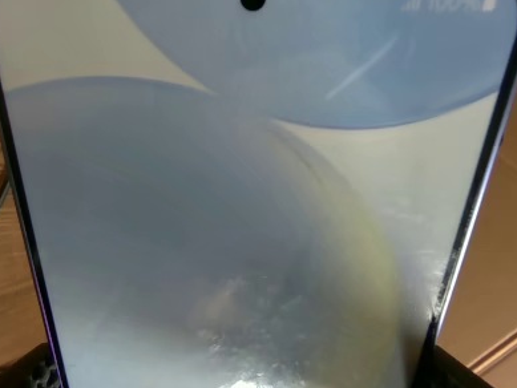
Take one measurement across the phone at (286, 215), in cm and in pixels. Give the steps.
Real span ≈ 7.4 cm
Endpoints: (21, 215), (476, 215)
Apparent span = 476 − 21 = 455 px
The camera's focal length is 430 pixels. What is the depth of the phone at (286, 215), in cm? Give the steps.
Distance = focal length × real span / apparent span = 430 × 7.4 / 455 = 7.0 cm
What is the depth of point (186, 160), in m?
0.066
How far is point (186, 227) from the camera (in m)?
0.072
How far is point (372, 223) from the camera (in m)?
0.070
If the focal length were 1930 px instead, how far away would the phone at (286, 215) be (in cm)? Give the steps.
Distance = focal length × real span / apparent span = 1930 × 7.4 / 455 = 31.4 cm
